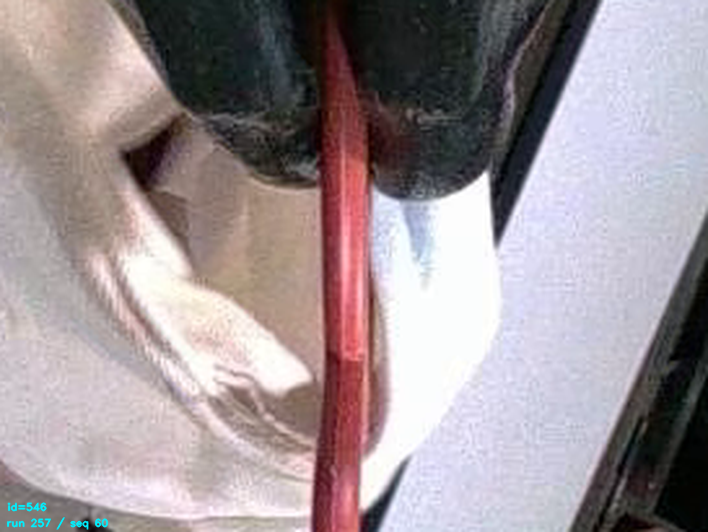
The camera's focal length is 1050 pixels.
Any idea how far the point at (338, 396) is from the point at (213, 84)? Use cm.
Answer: 3.1 cm
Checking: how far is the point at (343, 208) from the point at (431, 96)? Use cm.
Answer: 1.5 cm
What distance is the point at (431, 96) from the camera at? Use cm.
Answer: 7.2 cm
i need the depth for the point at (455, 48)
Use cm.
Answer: 6.8 cm
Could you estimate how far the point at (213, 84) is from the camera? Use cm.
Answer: 7.3 cm
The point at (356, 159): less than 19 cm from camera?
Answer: Yes
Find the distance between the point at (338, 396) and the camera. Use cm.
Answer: 9.0 cm
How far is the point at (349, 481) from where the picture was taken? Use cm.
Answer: 9.0 cm
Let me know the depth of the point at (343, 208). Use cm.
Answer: 8.3 cm
